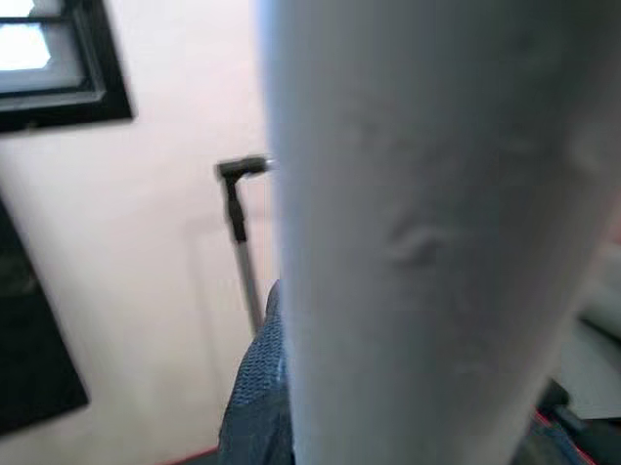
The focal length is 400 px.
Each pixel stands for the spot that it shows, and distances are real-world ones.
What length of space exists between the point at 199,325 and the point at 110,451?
321mm

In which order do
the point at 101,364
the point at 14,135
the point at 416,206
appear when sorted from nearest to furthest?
the point at 416,206, the point at 14,135, the point at 101,364

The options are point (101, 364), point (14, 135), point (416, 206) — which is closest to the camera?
point (416, 206)

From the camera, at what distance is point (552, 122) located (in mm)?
37

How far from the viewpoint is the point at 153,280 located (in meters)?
0.733

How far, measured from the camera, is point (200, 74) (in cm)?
63.7

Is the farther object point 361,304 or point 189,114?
point 189,114

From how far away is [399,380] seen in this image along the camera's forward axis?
4.5 centimetres

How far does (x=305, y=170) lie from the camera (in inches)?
1.66

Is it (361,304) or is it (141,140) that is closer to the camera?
(361,304)

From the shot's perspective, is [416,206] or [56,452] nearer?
[416,206]

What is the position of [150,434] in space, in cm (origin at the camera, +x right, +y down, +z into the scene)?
(-34.4, 43.2, 85.0)

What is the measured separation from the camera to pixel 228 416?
57 millimetres

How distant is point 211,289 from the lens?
79.7 cm

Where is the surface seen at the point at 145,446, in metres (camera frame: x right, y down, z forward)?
(-0.357, 0.463, 0.856)

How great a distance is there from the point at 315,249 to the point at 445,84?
0.83 inches

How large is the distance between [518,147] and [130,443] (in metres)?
1.001

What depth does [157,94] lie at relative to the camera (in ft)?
2.019

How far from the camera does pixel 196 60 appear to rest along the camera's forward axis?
625 millimetres

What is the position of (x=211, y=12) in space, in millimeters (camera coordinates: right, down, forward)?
(-154, -344, 611)

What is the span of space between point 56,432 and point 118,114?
0.607 m

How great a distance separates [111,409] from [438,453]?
0.908m

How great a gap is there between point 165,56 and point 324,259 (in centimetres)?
65.9
